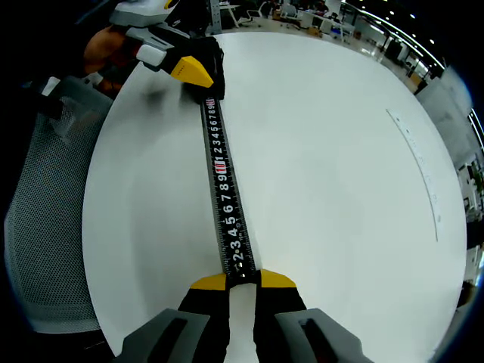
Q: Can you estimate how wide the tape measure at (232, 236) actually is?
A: About 2 cm.
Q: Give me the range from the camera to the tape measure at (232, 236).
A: Estimated at 11 cm.
